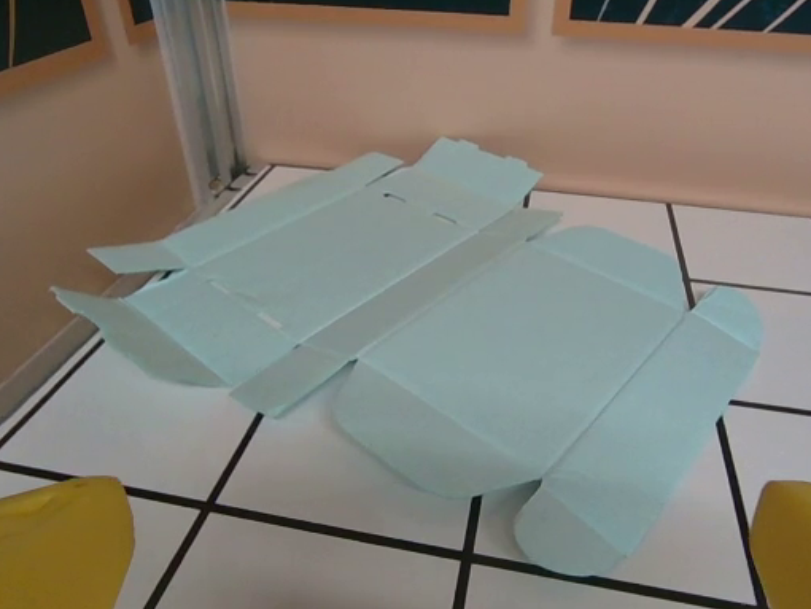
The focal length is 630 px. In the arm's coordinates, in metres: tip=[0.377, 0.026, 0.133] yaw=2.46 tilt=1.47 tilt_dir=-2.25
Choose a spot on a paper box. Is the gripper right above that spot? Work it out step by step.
Paper box: pixel (452, 326)
Spot straight below the gripper: below the image
Error right in the image ≈ 0.009 m
Error up in the image ≈ 0.206 m
Image right, in the arm's axes = (cos(yaw), sin(yaw)) = (cos(2.46), sin(2.46)) = (-0.777, 0.630)
Image up, in the arm's axes = (-sin(yaw), cos(yaw)) = (-0.630, -0.777)
Move = error right * image right + error up * image up = 0.009 * (-0.777, 0.630) + 0.206 * (-0.630, -0.777) = (-0.137, -0.154) m
New position = tip + move = (0.377, 0.026) + (-0.137, -0.154) = (0.240, -0.128) m
Distance to move = sqrt((-0.137)^2 + (-0.154)^2) = 0.206 m
Lined up (within 0.02 m)? 0.206 >= 0.02, so no
